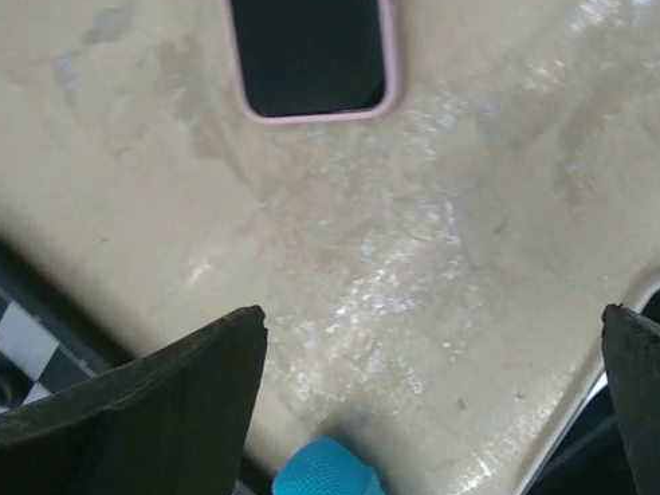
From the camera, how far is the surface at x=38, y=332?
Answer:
Approximately 35.5 cm.
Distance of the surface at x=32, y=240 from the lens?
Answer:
Approximately 36.3 cm.
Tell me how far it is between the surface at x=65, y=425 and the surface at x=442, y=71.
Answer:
Approximately 20.2 cm.
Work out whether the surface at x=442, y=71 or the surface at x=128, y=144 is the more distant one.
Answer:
The surface at x=128, y=144.
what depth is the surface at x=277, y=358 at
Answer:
Approximately 32.0 cm.
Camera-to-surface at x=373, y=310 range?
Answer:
Approximately 28.7 cm.
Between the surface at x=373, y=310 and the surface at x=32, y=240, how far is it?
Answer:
Approximately 20.5 cm.
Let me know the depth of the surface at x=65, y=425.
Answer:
Approximately 8.1 cm.
